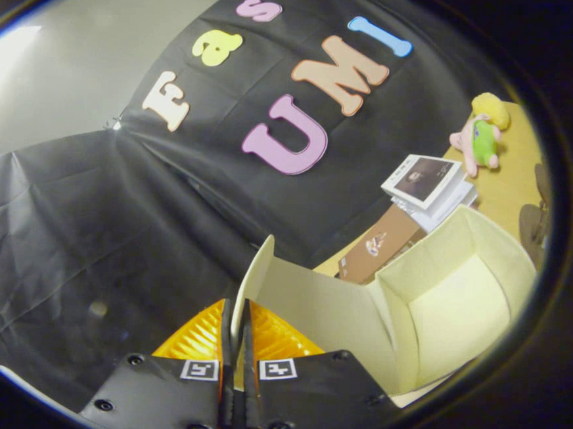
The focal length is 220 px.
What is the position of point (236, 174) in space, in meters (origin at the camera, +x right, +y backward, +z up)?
(-0.219, -0.928, 0.209)

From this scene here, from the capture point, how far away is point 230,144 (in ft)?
2.914

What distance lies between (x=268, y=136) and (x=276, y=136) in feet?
0.121

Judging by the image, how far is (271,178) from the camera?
917mm

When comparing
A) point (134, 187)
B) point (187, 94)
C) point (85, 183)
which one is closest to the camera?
point (85, 183)

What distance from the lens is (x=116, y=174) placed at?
0.681 metres

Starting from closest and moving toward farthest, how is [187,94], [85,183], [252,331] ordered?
[252,331]
[85,183]
[187,94]

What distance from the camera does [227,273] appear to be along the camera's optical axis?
70.9 cm

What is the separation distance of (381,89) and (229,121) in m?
0.696

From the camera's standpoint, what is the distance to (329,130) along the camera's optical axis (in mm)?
809

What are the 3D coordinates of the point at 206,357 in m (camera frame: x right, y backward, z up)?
(-0.031, -0.071, -0.074)

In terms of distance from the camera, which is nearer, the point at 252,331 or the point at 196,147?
the point at 252,331

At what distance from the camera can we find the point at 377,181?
2.808ft

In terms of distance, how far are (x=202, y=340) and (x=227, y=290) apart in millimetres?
636

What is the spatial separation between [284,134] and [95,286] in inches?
36.16

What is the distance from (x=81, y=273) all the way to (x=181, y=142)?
817 mm

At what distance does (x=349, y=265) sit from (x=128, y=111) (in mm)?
1427

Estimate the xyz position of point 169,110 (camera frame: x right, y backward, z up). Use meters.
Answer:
(-0.561, -0.857, 0.624)

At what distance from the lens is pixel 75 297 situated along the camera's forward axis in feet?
1.009

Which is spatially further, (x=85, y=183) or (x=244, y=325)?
(x=85, y=183)

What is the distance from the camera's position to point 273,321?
0.111 meters

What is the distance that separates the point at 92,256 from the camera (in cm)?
42.2

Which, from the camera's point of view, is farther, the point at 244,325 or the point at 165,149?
the point at 165,149
